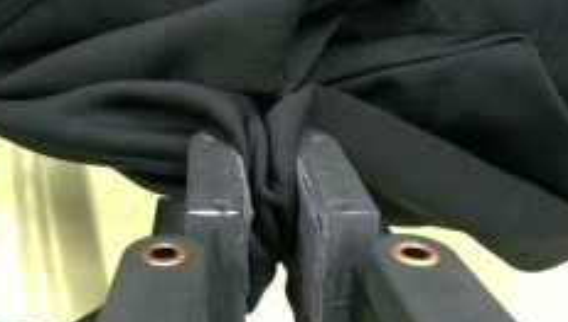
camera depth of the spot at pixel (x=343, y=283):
7.9 cm
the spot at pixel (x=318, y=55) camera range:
10.9 cm
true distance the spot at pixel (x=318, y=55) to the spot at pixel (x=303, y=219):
3.9 cm
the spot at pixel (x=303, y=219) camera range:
8.5 cm
